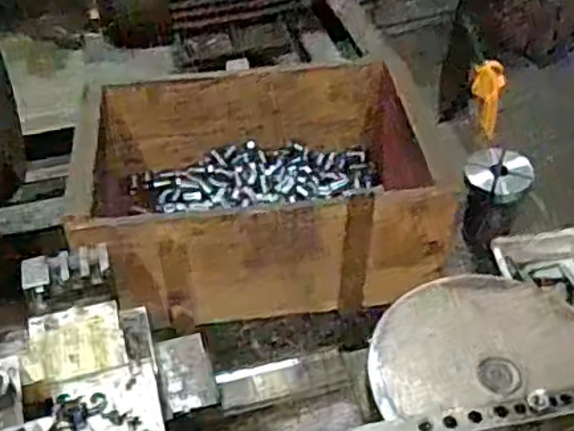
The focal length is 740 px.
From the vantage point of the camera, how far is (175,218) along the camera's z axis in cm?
66.5

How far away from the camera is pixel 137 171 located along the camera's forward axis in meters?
0.860

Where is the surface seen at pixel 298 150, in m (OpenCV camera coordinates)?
(0.014, -0.078, 0.884)

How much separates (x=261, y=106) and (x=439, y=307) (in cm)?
36.9

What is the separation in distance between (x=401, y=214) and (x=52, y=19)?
0.733m

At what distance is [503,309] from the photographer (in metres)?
0.595

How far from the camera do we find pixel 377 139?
2.898 feet

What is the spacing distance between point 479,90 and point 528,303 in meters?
0.467

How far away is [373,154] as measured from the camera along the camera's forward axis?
893 millimetres

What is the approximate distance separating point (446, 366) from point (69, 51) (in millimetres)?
856

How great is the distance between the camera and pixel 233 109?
864 millimetres

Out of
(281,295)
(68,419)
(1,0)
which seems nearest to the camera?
(68,419)

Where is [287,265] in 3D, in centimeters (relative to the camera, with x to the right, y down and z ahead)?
(0.0, 4.8, 71.5)

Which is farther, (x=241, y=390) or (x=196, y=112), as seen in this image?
(x=196, y=112)

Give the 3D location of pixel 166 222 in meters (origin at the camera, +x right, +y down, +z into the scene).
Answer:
(-0.109, 0.006, 0.665)

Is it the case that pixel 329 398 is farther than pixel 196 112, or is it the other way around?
pixel 196 112

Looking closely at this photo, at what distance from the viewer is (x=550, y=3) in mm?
2411

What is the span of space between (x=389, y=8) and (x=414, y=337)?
0.762 metres

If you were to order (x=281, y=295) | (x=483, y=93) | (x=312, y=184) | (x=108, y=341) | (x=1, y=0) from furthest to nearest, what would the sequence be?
(x=1, y=0) → (x=483, y=93) → (x=312, y=184) → (x=281, y=295) → (x=108, y=341)

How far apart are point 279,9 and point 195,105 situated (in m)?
0.253

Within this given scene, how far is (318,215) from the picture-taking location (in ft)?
2.211

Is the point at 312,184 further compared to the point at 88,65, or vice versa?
the point at 88,65

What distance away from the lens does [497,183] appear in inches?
31.27
